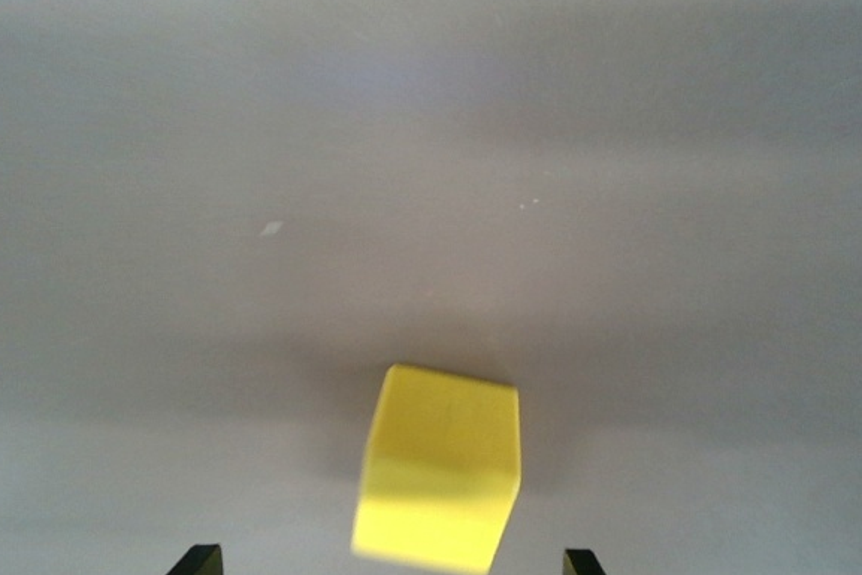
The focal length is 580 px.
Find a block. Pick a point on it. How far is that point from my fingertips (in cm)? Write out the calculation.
Where the fingertips would meet: pixel (398, 563), depth ≈ 16.4 cm
Block: pixel (441, 456), depth ≈ 18.6 cm
Ahead = object depth − fingertip depth = 18.6 − 16.4 = 2.2 cm
Right of the fingertips ≈ 1.2 cm
Down from the fingertips ≈ -2.7 cm
Straight-line distance = √(ahead² + right² + down²) = √(2.2² + 1.2² + (-2.7)²) = 3.7 cm
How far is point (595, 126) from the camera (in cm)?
17.1
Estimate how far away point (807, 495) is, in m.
0.241
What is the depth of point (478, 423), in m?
0.202
